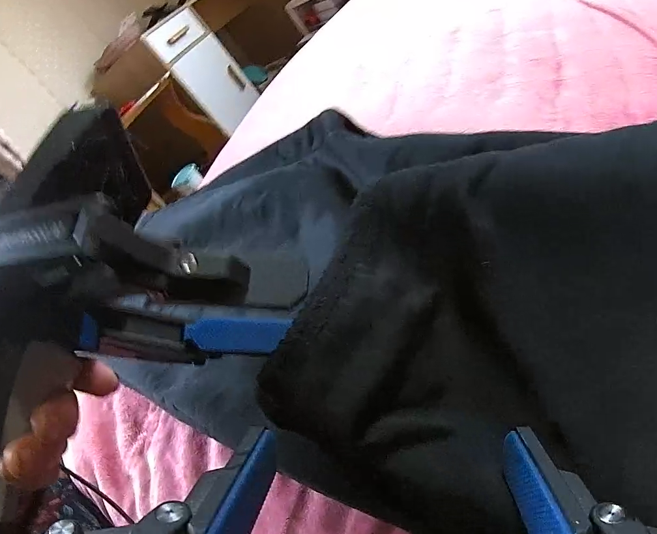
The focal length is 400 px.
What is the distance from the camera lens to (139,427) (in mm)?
264

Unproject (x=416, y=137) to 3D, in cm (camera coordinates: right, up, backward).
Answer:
(5.3, 8.4, -24.5)

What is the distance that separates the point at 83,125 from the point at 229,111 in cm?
150.5

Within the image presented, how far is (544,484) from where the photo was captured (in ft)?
0.238

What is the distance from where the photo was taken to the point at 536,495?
0.075 m

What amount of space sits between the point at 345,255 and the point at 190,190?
4.307ft

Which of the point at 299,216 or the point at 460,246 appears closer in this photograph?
the point at 460,246

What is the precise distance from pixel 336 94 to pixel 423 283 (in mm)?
295

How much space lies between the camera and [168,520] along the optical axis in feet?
0.224

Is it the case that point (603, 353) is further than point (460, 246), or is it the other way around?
point (460, 246)

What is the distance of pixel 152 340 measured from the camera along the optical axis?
0.168 meters

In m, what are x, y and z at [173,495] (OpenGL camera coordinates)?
(-0.100, -0.132, -0.202)

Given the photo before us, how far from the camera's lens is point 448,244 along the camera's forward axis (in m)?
0.158

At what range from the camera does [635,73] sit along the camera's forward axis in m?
0.193

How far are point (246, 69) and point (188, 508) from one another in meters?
2.048

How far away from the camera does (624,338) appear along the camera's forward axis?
0.110m

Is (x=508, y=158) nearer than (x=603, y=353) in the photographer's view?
No

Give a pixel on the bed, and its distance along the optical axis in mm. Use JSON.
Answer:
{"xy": [621, 33], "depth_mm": 228}
